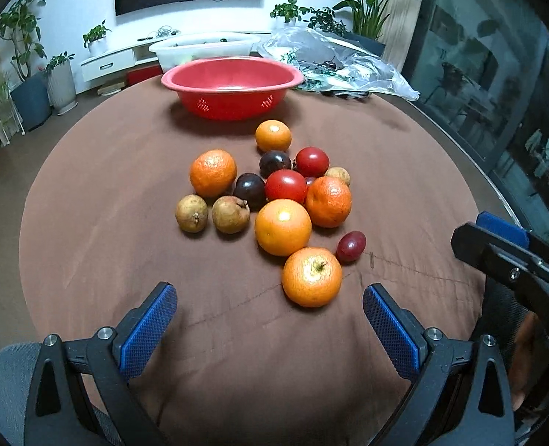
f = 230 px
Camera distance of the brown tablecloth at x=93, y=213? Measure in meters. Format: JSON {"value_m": 0.161}
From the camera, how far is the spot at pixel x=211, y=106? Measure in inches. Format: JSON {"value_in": 9.1}
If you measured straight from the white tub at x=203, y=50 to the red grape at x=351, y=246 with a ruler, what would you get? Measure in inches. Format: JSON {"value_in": 14.8}
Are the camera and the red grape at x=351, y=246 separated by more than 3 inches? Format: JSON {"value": true}
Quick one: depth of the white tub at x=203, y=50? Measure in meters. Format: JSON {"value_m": 0.286}
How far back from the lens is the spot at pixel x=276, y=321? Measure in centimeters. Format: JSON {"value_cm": 13.3}
